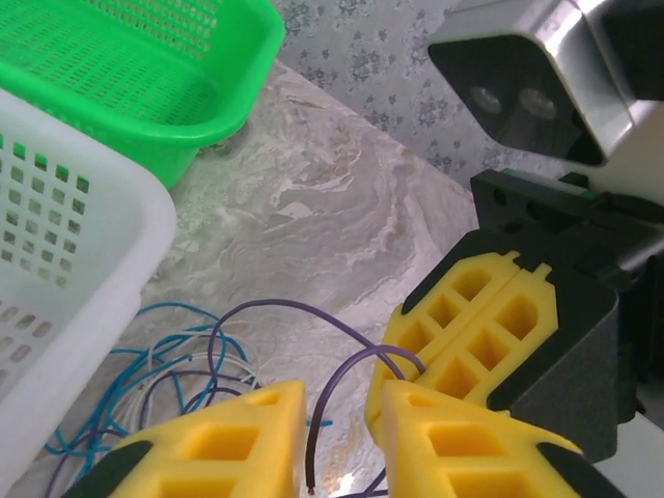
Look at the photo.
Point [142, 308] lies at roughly 26 cm from the camera.
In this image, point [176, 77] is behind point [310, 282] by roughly 7 cm.
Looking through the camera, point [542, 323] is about 10 cm away.
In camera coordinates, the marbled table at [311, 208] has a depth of 40 cm.
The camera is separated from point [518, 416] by 9 cm.
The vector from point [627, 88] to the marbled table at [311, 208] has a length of 33 cm.
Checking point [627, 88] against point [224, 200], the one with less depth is point [627, 88].
